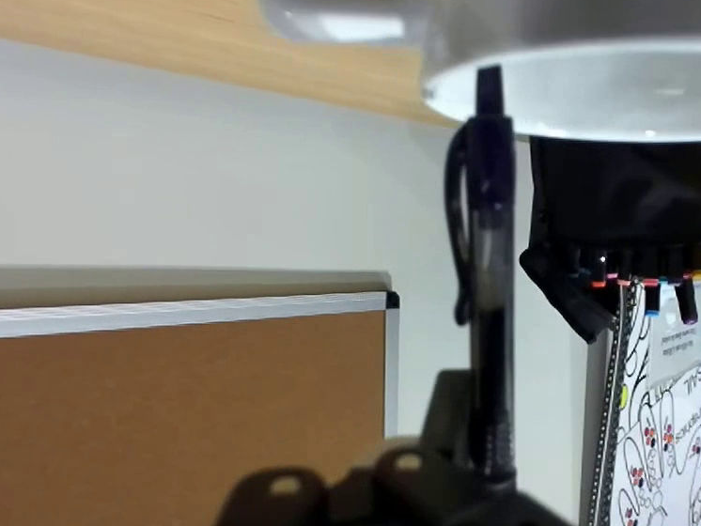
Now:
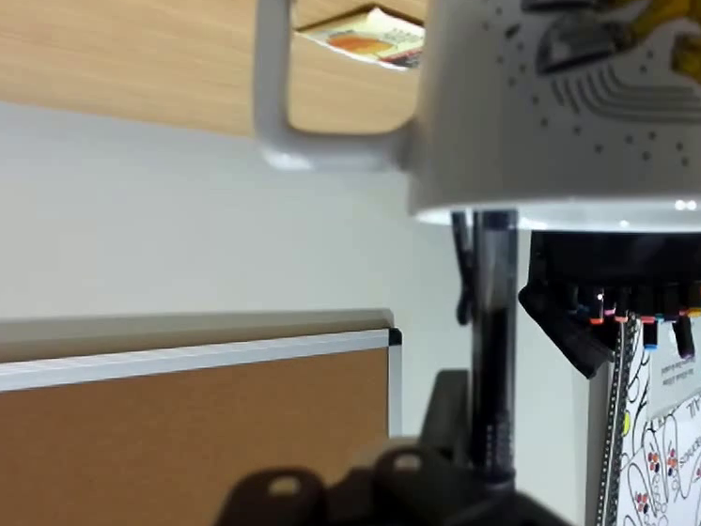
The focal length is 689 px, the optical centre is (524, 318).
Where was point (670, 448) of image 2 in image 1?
[666, 423]
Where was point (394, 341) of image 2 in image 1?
[391, 304]
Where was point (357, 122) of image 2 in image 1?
[357, 69]
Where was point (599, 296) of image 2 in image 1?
[601, 258]
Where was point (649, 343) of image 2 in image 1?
[651, 309]
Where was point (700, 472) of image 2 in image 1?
[695, 449]
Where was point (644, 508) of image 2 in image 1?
[639, 482]
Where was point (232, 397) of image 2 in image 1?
[226, 355]
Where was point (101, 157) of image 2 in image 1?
[91, 100]
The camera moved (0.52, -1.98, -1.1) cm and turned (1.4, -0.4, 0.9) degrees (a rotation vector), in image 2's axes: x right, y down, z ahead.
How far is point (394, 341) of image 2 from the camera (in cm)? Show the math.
In image 1: (391, 304)
Lens distortion: small
Corrected for the turn = (391, 304) rotated by (-1.4, 0.4, -0.9) degrees = (396, 323)
Parallax in y = 323 − 341 = -18 px
Pixels from centre = 323 − 318 = 5 px
Depth = (focal length × move down − pixels from centre × move ahead) ÷ parallax = (689 × (-1.98) − 5 × (-1.1)) ÷ (-18) = (-1364.22 − (-5.5)) ÷ (-18) = -1358.72 ÷ (-18) = 75.5 cm
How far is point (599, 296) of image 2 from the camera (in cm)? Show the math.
In image 1: (601, 258)
Lens distortion: small
Corrected for the turn = (601, 258) rotated by (-1.4, 0.4, -0.9) degrees = (605, 274)
Parallax in y = 274 − 296 = -22 px
Pixels from centre = 274 − 318 = -44 px
Depth = (focal length × move down − pixels from centre × move ahead) ÷ parallax = (689 × (-1.98) − (-44) × (-1.1)) ÷ (-22) = (-1364.22 − 48.4) ÷ (-22) = -1412.62 ÷ (-22) = 64.2 cm
